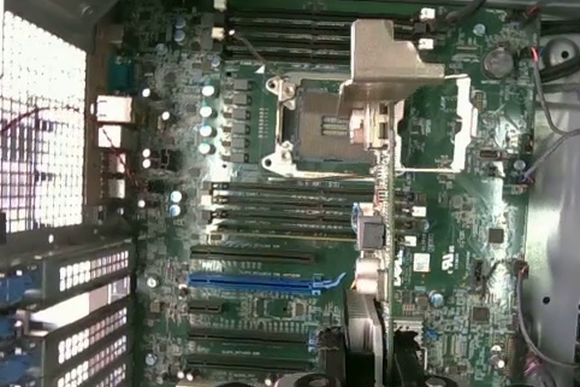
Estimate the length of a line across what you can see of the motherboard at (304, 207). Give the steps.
Real size ≈ 28.1 cm
Endpoints: (136, 206), (524, 210)
Size in the image = √((524 − 136)² + (210 − 206)²) = 388 px
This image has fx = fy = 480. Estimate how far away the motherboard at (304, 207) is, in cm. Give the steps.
Depth = focal length × real size ÷ size in the image = 480 × 28.1 ÷ 388 = 34.8 cm
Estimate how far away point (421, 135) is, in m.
0.34
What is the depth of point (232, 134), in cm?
34.3
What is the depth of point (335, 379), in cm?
11.5
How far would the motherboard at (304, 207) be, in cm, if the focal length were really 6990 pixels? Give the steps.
Depth = focal length × real size ÷ size in the image = 6990 × 28.1 ÷ 388 = 506.2 cm
